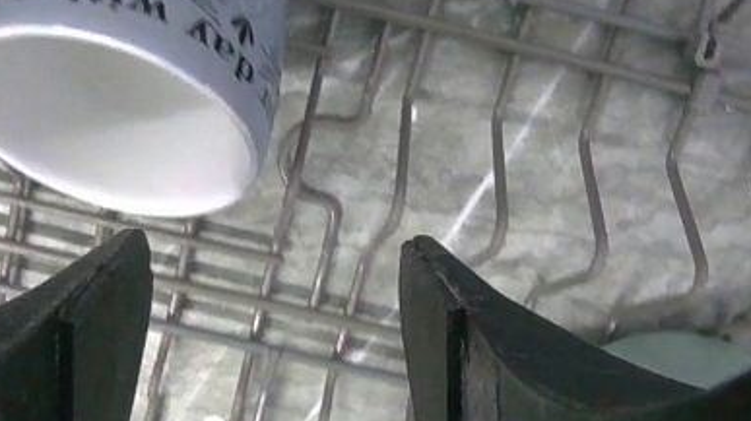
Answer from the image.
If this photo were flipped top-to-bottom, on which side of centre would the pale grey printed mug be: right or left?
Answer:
left
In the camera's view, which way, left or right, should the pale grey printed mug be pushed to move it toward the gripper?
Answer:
right
